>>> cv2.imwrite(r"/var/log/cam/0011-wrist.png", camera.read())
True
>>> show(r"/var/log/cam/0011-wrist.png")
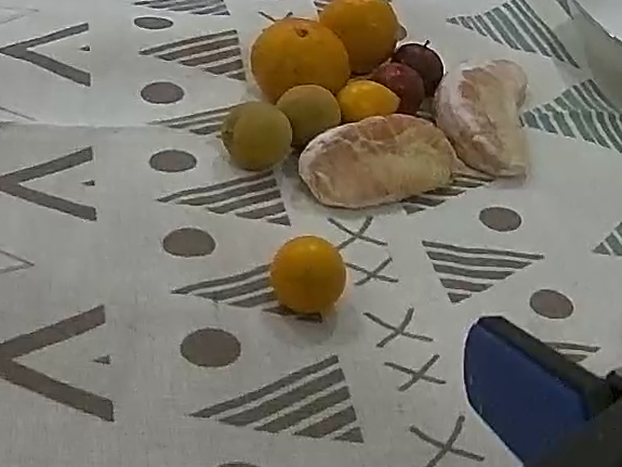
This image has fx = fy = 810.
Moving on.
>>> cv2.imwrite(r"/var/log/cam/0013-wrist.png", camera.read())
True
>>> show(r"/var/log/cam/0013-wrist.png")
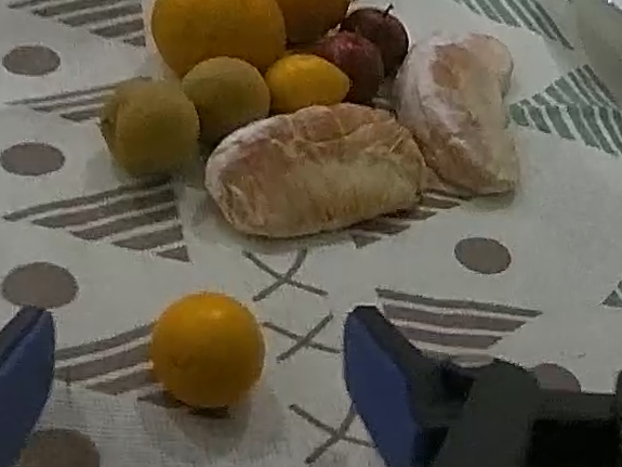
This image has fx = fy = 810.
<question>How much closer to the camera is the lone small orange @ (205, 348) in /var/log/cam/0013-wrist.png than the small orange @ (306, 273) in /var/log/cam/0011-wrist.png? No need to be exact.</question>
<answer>9 cm.</answer>
